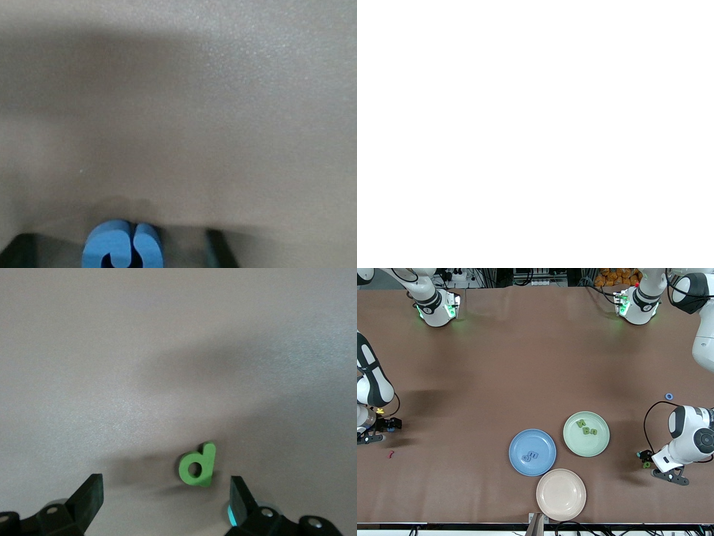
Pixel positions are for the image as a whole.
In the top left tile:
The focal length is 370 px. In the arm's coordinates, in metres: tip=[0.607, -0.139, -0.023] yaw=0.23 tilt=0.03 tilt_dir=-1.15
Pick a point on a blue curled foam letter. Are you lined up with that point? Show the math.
Blue curled foam letter: at (123, 263)
Where the gripper would land: (119, 243)
Error right in the picture: about 0.003 m
Error up in the picture: about 0.004 m
Picture right, in the arm's axes = (cos(yaw), sin(yaw)) = (cos(0.23), sin(0.23)) = (0.974, 0.228)
Picture up, in the arm's axes = (-sin(yaw), cos(yaw)) = (-0.228, 0.974)
Move = error right * picture right + error up * picture up = 0.003 * (0.974, 0.228) + 0.004 * (-0.228, 0.974) = (0.002, 0.005) m
Target = tip + move = (0.607, -0.139) + (0.002, 0.005) = (0.609, -0.134) m
Length of the move = sqrt(0.002^2 + 0.005^2) = 0.005 m
Lined up (within 0.02 m)? 0.005 < 0.02, so yes
